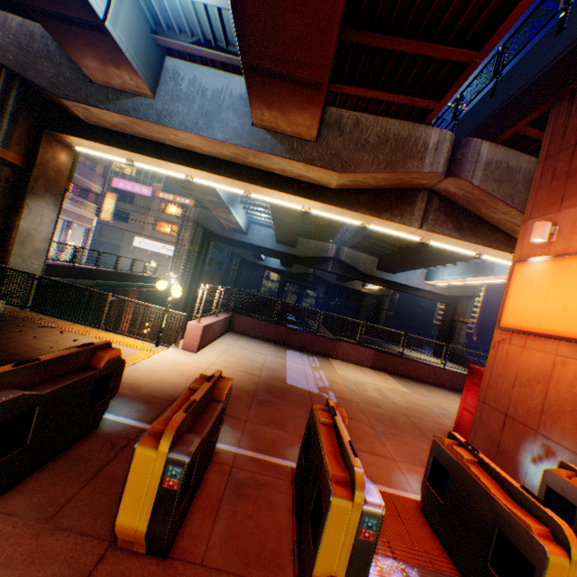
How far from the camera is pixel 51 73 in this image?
9.34 m

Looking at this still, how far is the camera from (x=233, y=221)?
2606 centimetres

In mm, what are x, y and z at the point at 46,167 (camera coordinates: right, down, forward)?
(-9308, -4663, 11094)

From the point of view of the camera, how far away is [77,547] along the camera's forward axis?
8.27 feet

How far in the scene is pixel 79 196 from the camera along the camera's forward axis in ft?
106

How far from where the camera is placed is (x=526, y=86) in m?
8.50

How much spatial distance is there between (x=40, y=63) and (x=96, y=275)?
13559 mm

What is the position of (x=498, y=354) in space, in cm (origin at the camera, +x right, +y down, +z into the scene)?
(494, 156, 680)

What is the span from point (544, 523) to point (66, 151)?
54.4 ft

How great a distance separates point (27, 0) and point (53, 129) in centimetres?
490

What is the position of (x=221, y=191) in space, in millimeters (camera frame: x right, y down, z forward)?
(-4362, -6294, 18734)

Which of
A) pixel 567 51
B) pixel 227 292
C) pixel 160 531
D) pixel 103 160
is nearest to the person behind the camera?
pixel 160 531

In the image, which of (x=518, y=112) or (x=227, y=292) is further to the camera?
(x=227, y=292)

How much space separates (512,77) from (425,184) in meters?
3.91

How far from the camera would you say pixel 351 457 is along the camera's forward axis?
9.21ft

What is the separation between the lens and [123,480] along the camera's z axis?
338 cm

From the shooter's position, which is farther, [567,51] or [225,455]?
[567,51]

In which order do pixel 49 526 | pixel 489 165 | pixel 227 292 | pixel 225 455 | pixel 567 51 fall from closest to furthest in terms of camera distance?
pixel 49 526
pixel 225 455
pixel 567 51
pixel 489 165
pixel 227 292

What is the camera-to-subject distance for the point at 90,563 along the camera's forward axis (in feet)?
7.97

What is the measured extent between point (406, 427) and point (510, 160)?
9041 mm

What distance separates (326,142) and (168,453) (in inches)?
375

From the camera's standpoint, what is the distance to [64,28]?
731cm
